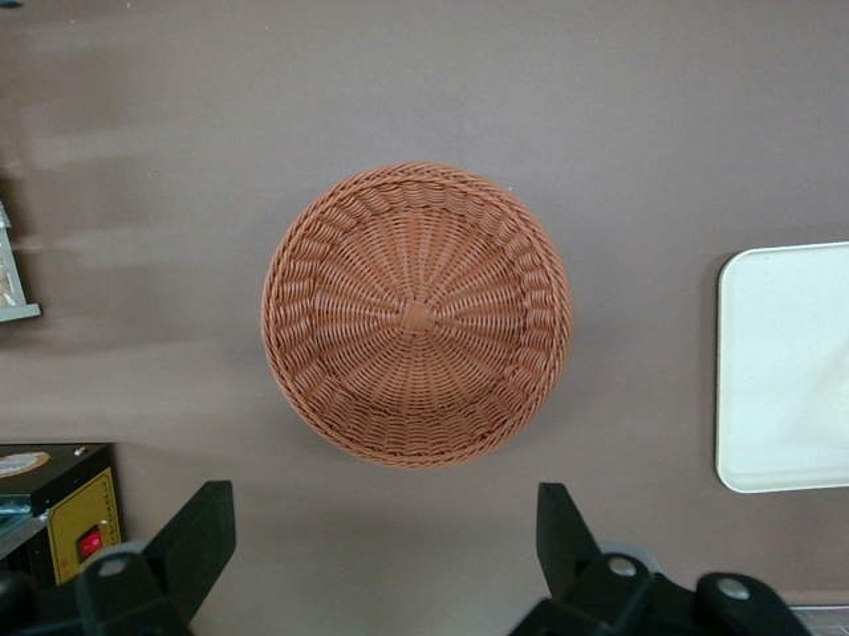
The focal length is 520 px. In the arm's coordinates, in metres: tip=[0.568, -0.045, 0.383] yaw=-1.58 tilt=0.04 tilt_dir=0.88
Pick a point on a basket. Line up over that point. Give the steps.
Basket: at (415, 314)
Spot straight below the gripper: (425, 325)
Error right in the picture ≈ -0.009 m
Error up in the picture ≈ 0.011 m
Picture right, in the arm's axes = (cos(yaw), sin(yaw)) = (cos(-1.58), sin(-1.58)) = (-0.009, -1.000)
Picture up, in the arm's axes = (-sin(yaw), cos(yaw)) = (1.000, -0.009)
Move = error right · picture right + error up · picture up = -0.009 · (-0.009, -1.000) + 0.011 · (1.000, -0.009) = (0.011, 0.009) m
Target = tip + move = (0.568, -0.045) + (0.011, 0.009) = (0.579, -0.036) m
Distance to move = √(0.011² + 0.009²) = 0.014 m
Lined up before moving (within 0.02 m)? 0.014 < 0.02, so yes
